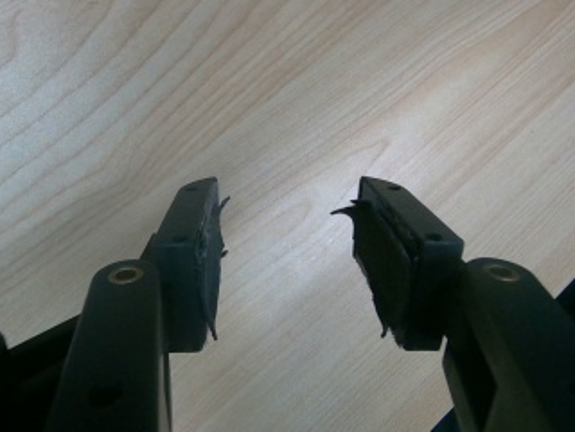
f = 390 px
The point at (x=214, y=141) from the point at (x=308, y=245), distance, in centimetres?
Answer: ~6.2 cm
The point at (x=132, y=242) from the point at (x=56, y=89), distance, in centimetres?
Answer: ~6.8 cm
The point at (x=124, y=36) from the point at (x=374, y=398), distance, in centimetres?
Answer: ~19.6 cm
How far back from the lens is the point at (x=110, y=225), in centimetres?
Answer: The depth is 15.4 cm.
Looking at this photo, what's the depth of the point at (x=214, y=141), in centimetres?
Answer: It's about 16.6 cm away.
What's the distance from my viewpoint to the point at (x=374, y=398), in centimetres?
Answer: The point at (x=374, y=398) sits about 18.7 cm away.
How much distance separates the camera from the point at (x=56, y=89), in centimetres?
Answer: Estimated at 14.8 cm.
